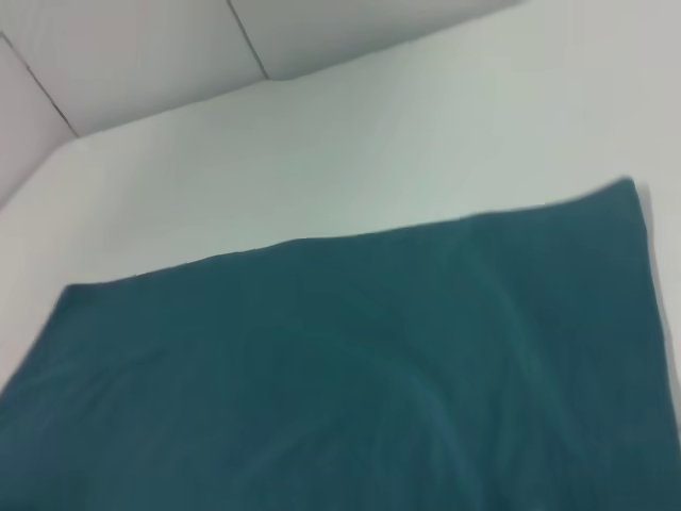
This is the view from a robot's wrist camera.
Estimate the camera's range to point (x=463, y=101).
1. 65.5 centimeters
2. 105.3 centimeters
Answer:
1.
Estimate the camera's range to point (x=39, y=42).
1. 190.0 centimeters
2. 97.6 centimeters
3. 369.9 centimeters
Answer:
2.
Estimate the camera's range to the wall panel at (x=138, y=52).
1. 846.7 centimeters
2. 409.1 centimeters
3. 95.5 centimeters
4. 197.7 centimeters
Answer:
3.
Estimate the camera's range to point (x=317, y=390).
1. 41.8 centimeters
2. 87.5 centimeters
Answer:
1.
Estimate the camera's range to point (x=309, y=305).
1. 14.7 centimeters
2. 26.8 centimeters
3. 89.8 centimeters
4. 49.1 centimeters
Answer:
4.
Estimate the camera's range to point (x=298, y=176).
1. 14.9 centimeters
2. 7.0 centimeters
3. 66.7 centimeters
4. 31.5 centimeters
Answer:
3.
